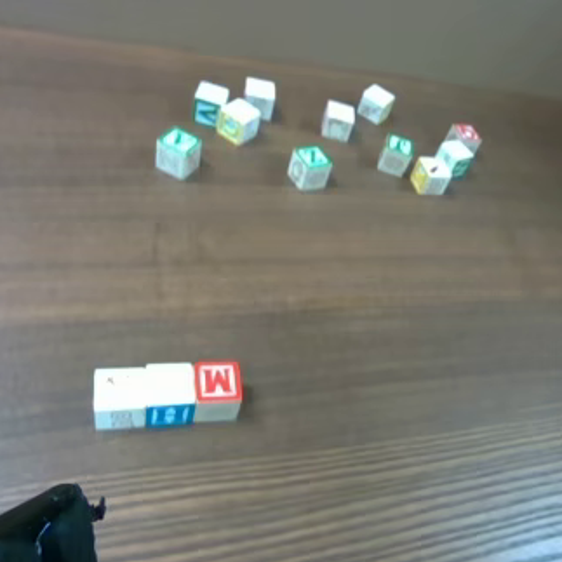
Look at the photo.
Q1. Before grasping the red-faced cube seen at (216,373), does the gripper need to go left? Yes or no?
A1. Yes

Q2. Still short of the red-faced cube seen at (216,373) after the jaws advance 10cm straight ahead? Yes or no?
A2. Yes

